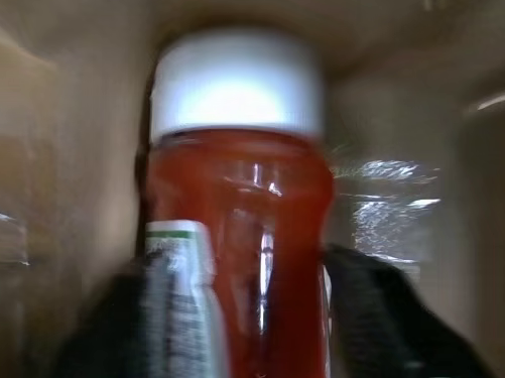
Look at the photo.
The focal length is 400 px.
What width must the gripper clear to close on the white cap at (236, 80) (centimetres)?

2.4

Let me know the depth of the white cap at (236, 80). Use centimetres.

9.6

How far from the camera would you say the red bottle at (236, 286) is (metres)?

0.095

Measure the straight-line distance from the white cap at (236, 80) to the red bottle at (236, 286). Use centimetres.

5.0

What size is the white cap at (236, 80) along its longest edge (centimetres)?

4.3

